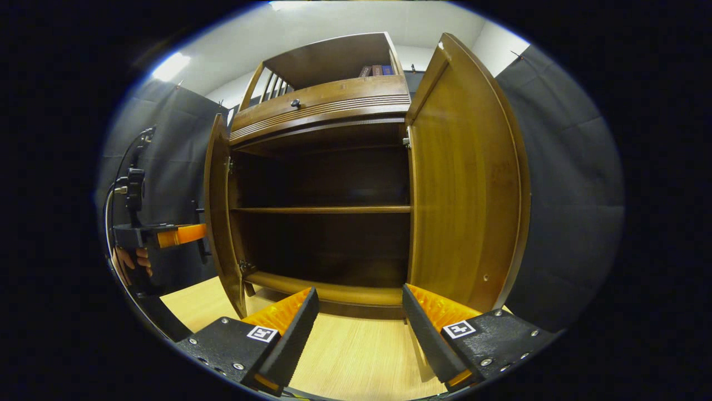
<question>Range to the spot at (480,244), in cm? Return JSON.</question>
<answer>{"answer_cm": 10.6}</answer>
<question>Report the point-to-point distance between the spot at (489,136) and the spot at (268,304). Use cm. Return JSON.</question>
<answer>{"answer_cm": 77.0}</answer>
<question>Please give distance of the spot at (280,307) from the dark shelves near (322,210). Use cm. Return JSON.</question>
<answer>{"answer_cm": 31.2}</answer>
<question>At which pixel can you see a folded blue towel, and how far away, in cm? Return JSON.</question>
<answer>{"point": null, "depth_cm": null}</answer>
